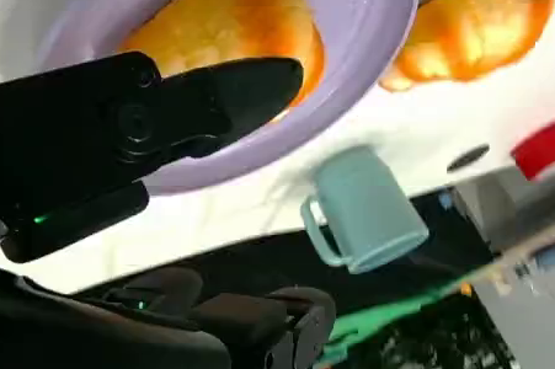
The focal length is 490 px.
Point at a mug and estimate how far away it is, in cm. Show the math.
Pixel: (364, 214)
Endpoints: (321, 162), (387, 262)
Size in pixels = sqrt((387 - 321)**2 + (262 - 162)**2) = 120 px
True size ~ 11.0 cm
Depth = focal length * true size / size in pixels = 490 * 11.0 / 120 = 44.9 cm
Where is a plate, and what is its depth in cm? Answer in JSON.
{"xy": [364, 16], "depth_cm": 25.4}
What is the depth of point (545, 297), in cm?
224.4
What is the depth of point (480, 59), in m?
0.276
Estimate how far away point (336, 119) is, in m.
0.309
